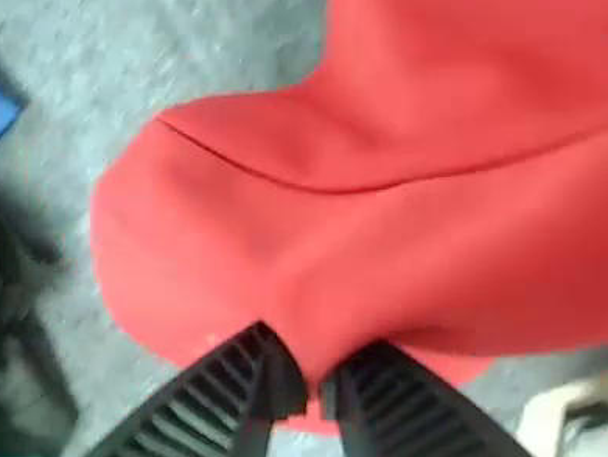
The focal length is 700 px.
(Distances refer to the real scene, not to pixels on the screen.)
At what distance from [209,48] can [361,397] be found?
0.131 m

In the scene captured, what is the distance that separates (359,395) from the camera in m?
0.111

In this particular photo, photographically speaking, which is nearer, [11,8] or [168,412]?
[168,412]

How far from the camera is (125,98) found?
21.8 cm

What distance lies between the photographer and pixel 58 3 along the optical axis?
0.706 ft

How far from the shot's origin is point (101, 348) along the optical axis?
0.803ft

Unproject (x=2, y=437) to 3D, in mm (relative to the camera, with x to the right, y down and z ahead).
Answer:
(-99, 69, 242)

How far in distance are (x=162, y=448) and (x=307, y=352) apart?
0.038 m

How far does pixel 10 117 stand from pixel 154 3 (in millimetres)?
57

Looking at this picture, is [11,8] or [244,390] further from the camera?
[11,8]

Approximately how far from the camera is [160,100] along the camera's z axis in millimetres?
216

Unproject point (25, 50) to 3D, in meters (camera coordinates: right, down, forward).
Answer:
(-0.086, -0.055, 0.222)

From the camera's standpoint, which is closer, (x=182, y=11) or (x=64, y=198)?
(x=182, y=11)

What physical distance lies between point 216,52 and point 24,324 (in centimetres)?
11.6

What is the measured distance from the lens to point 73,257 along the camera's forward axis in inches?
9.37

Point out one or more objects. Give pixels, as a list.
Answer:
- red shirt [509, 191]

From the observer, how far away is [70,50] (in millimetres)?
218

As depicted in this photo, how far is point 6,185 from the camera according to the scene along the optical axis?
236mm
